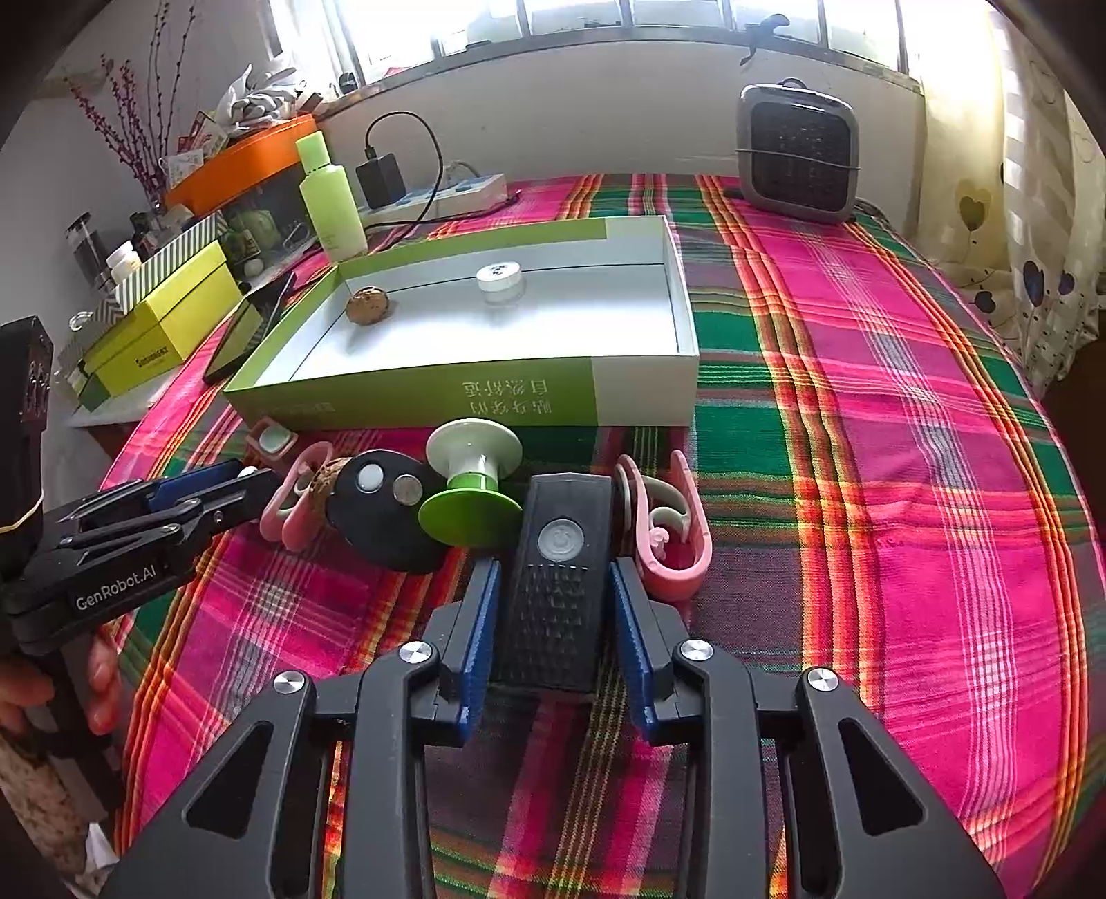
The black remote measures 2.7 centimeters across.
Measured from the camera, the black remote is 10.8 centimeters away.
